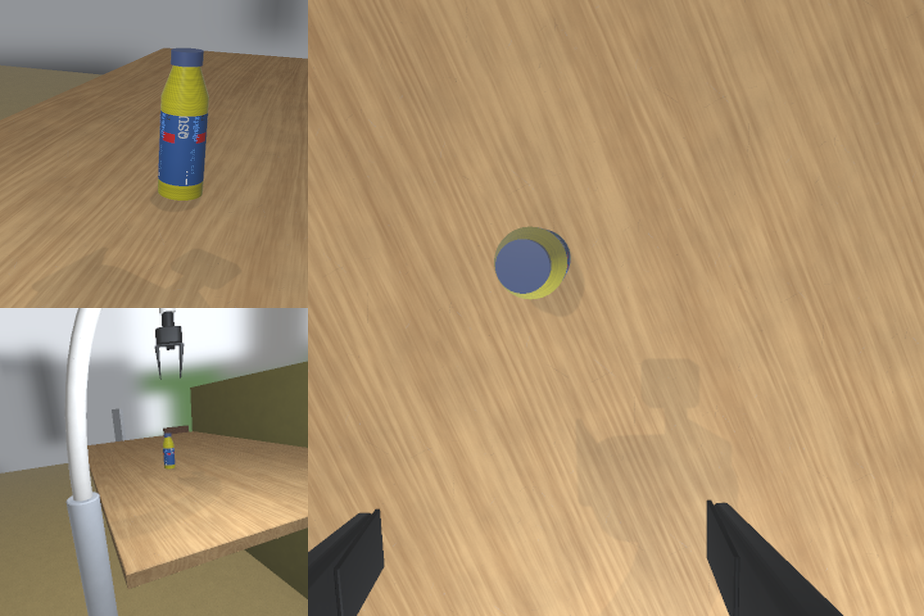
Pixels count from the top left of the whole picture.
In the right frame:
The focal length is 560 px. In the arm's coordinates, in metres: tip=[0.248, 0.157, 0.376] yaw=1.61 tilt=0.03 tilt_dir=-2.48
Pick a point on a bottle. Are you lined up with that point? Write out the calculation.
Bottle: at (531, 262)
Spot straight below the gripper: (575, 313)
Offset right in the image: about -0.020 m
Offset up in the image: about 0.048 m
Image right, in the arm's axes = (cos(yaw), sin(yaw)) = (cos(1.61), sin(1.61)) = (-0.039, 0.999)
Image up, in the arm's axes = (-sin(yaw), cos(yaw)) = (-0.999, -0.039)
Move = offset right * image right + offset up * image up = -0.020 * (-0.039, 0.999) + 0.048 * (-0.999, -0.039) = (-0.047, -0.022) m
Target = tip + move = (0.248, 0.157) + (-0.047, -0.022) = (0.201, 0.135) m
Distance to move = sqrt((-0.047)^2 + (-0.022)^2) = 0.052 m
Lined up (within 0.02 m)? 0.052 >= 0.02, so no
